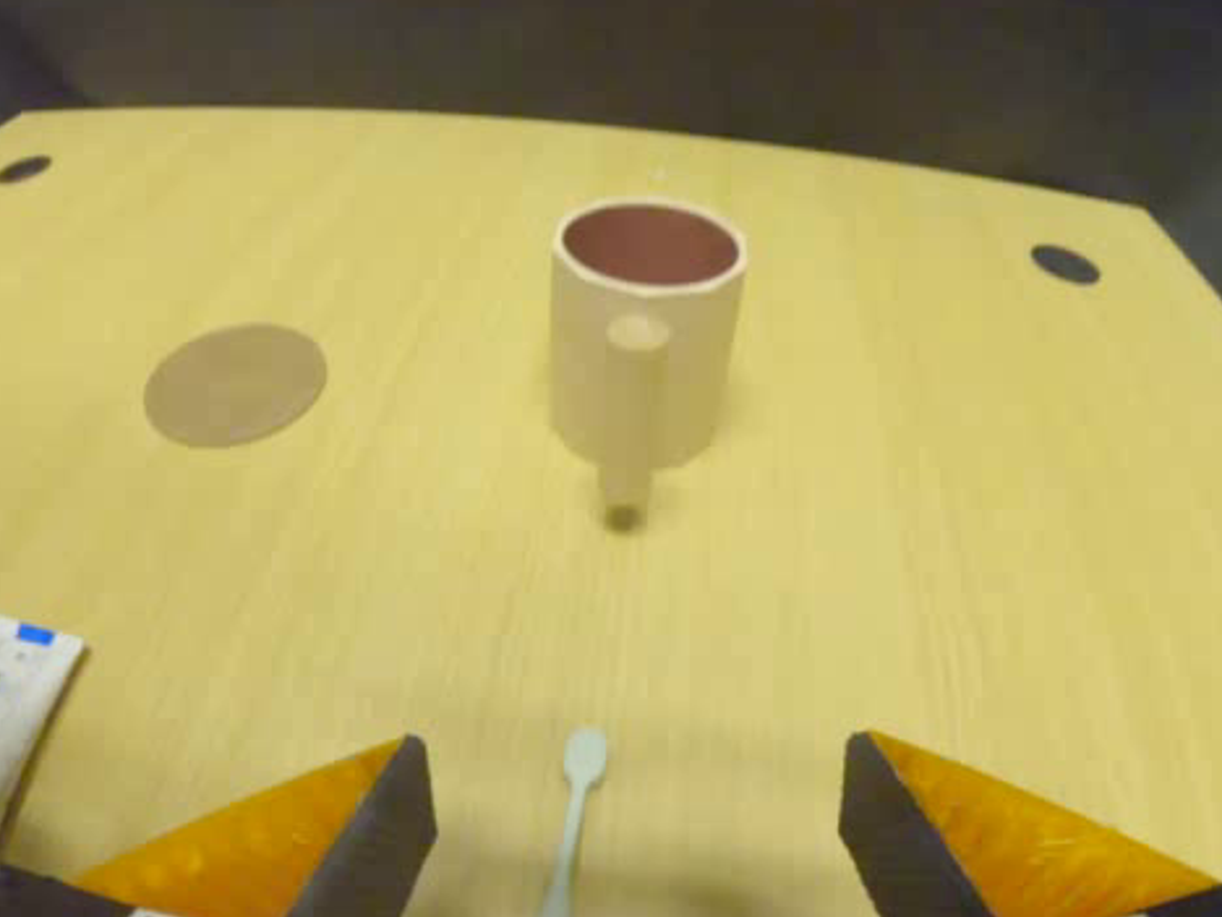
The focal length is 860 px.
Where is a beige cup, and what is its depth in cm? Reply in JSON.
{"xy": [654, 262], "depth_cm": 36.2}
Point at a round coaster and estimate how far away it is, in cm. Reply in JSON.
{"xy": [236, 385], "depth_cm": 39.2}
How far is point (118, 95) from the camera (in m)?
0.648
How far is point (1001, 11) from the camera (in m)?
0.505
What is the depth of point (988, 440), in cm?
39.4
